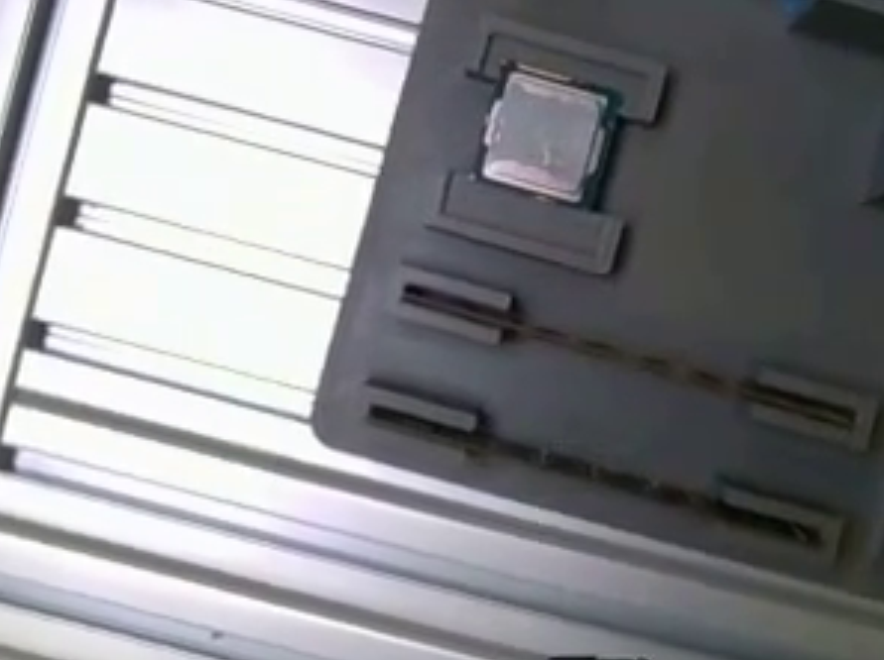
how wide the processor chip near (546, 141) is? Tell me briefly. Approximately 3.6 cm.
